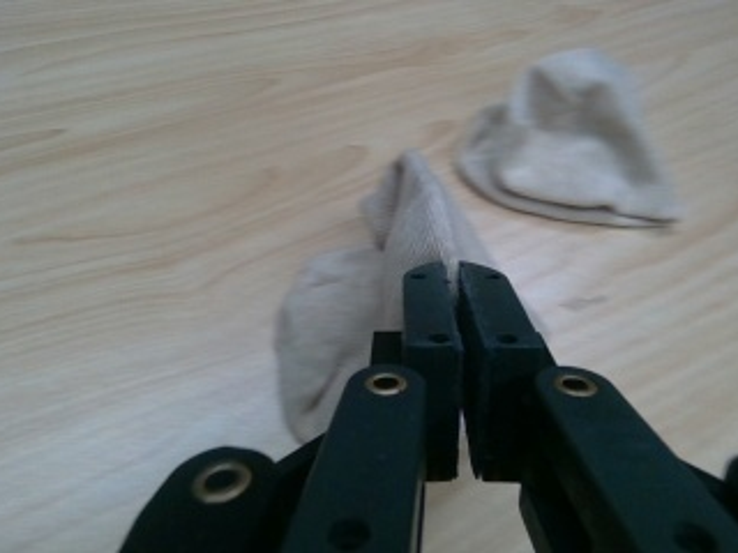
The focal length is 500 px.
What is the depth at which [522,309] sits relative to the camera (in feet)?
0.280

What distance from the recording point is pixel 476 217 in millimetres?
214

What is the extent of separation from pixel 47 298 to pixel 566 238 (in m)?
0.200

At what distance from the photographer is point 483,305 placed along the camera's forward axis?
87 mm

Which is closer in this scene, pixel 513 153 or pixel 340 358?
pixel 340 358

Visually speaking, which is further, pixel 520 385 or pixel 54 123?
pixel 54 123

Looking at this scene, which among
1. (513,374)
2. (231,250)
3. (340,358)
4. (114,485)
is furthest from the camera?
(231,250)

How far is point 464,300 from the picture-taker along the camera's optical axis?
3.70 inches

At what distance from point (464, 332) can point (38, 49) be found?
274 millimetres

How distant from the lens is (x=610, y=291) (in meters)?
0.196

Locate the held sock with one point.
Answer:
[374,286]

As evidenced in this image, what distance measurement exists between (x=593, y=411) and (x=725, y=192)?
0.765 ft

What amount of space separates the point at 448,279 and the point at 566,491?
0.053m

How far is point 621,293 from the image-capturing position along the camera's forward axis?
196mm

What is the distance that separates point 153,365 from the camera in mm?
167

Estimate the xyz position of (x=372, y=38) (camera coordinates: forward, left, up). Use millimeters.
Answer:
(288, -2, 137)

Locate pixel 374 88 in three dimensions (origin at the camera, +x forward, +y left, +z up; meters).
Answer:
(0.261, -0.003, 0.098)

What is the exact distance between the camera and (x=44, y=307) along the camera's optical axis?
0.177m
